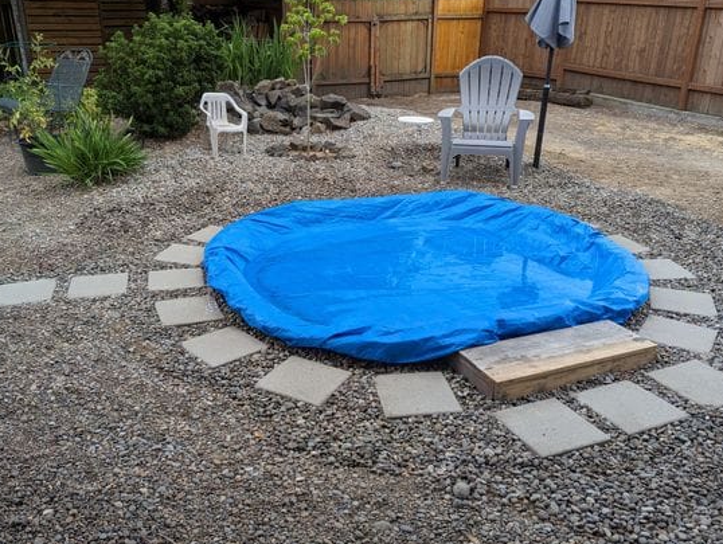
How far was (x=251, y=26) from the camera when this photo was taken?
9003 millimetres

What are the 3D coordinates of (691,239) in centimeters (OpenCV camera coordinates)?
(199, -20, 392)

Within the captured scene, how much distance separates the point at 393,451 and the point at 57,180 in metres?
3.93

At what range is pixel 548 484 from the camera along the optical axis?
1909 millimetres

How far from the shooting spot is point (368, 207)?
14.1ft

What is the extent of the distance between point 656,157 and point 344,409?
5.06 m

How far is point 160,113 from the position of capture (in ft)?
18.8

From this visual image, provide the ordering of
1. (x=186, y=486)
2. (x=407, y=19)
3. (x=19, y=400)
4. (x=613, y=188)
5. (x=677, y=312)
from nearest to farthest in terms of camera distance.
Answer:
(x=186, y=486)
(x=19, y=400)
(x=677, y=312)
(x=613, y=188)
(x=407, y=19)

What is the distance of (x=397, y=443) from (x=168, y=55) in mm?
4659

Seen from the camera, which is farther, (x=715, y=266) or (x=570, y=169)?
(x=570, y=169)

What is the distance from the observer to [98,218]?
4.01m

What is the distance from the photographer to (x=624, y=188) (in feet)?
16.3

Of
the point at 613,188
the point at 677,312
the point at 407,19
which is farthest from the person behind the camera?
the point at 407,19

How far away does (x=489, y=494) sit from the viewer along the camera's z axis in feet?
6.12

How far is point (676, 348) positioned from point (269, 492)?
1.84m

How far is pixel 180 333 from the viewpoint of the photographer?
2.72 metres

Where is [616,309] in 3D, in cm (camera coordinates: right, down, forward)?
(113, 17, 286)

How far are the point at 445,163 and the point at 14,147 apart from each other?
4165 millimetres

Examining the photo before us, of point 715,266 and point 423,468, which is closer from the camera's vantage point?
point 423,468

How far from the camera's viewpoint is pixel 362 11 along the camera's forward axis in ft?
28.3

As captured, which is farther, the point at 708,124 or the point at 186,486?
the point at 708,124

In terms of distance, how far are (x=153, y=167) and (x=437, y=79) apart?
234 inches

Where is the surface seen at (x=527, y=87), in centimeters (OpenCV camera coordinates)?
(254, -284, 975)
